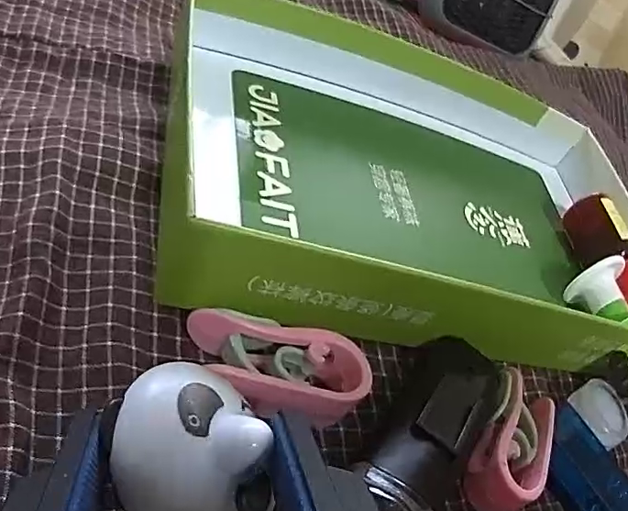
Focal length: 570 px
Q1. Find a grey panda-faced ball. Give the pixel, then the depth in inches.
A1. column 200, row 477, 4 in

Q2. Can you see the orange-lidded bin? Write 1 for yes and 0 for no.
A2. 0

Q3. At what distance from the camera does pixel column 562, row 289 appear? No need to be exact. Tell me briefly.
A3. I'd say 10 in.

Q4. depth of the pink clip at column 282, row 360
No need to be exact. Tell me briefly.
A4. 6 in.

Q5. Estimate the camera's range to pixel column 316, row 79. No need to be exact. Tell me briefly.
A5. About 10 in.

